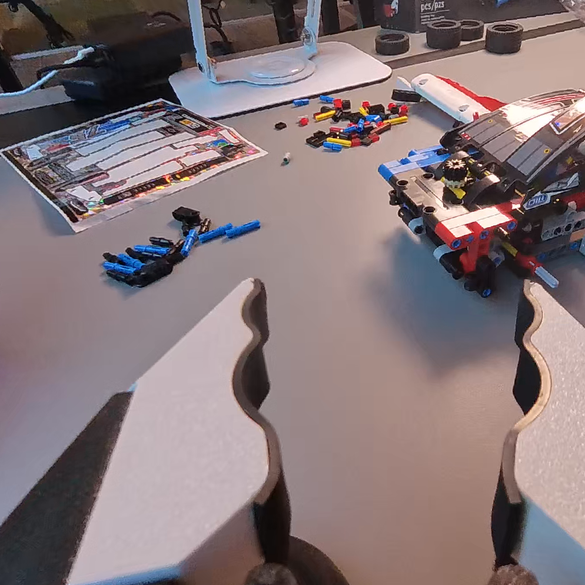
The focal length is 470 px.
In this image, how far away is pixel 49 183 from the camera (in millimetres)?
439

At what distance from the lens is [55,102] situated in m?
0.60

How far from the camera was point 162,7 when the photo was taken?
3.78 metres

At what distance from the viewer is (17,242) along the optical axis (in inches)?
15.10

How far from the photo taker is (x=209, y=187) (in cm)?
40.2

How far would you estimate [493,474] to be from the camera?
17.6 cm

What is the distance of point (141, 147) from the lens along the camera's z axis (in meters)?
0.46

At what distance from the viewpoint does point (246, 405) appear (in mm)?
94
